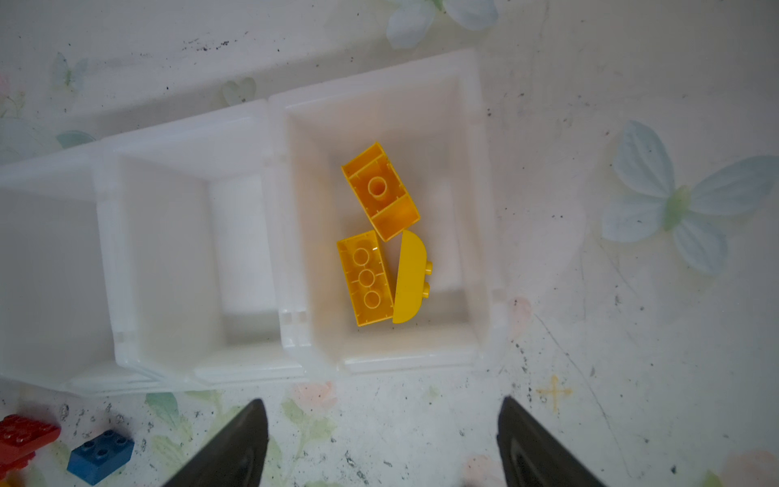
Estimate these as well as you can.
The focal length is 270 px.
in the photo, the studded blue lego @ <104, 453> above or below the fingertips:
below
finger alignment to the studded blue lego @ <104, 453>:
10.6 inches left, then 7.4 inches down
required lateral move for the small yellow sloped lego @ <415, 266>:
right
